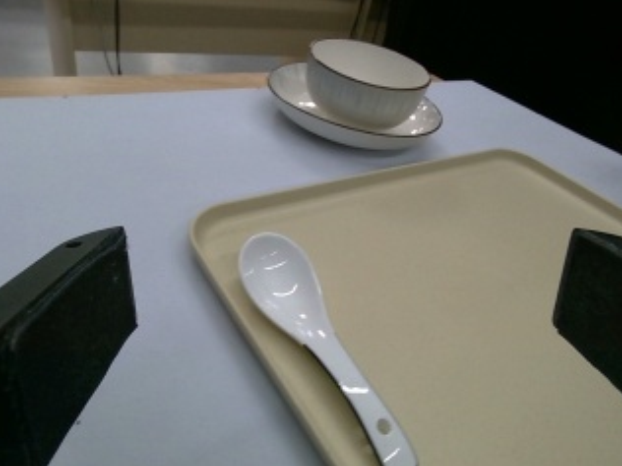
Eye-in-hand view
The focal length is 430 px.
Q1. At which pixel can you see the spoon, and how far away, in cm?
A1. (296, 293), 22.5 centimetres

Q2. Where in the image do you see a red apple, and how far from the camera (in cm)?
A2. no red apple in view

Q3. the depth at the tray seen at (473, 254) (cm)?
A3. 31.0

